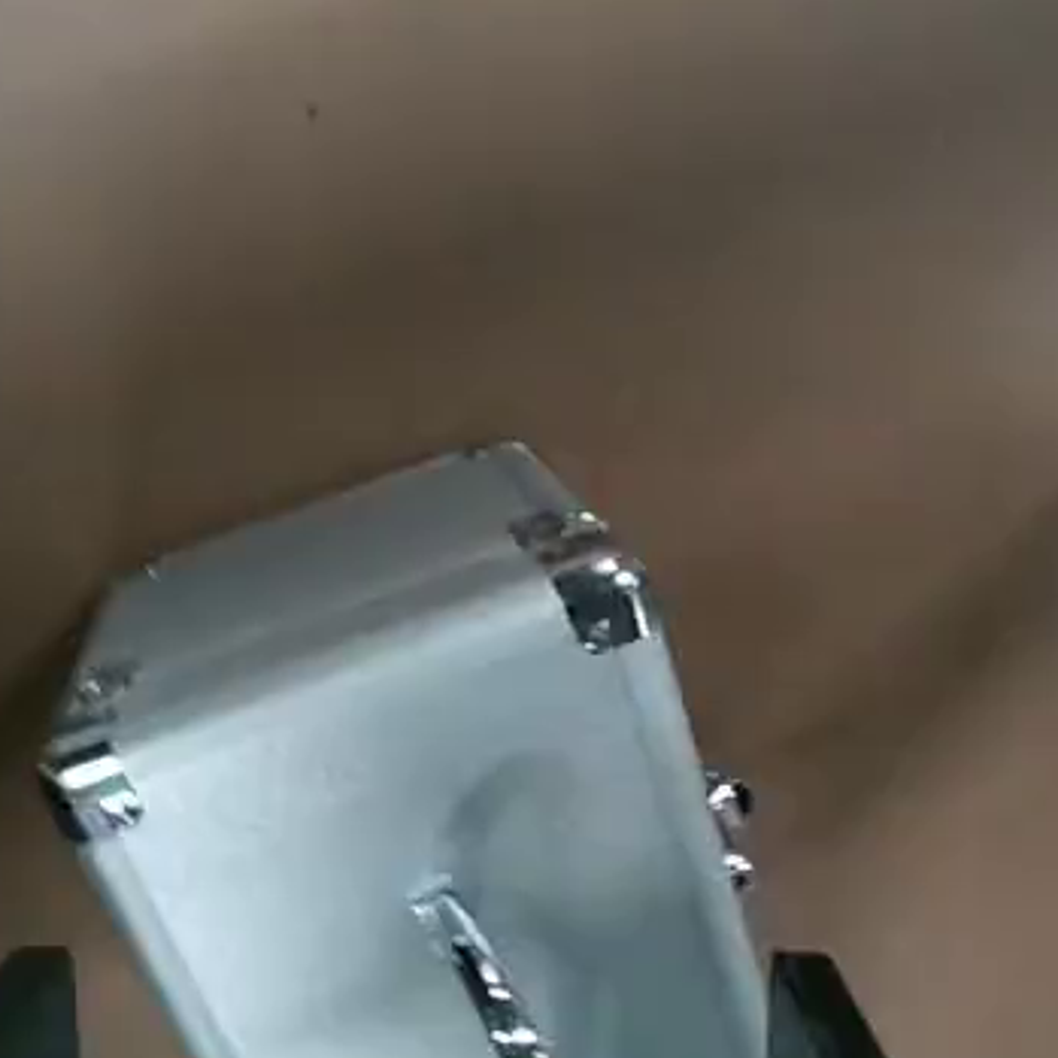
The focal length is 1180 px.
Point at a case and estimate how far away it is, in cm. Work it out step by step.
Pixel: (425, 841)
Opposite edges: (170, 1010), (715, 815)
Apparent size = sqrt((715 - 170)^2 + (1010 - 815)^2) = 579 px
Physical size ≈ 15.1 cm
Distance from the camera = focal length * physical size / apparent size = 1180 * 15.1 / 579 = 30.8 cm
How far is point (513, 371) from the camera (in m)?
0.425
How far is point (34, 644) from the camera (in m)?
0.423
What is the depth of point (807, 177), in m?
0.423
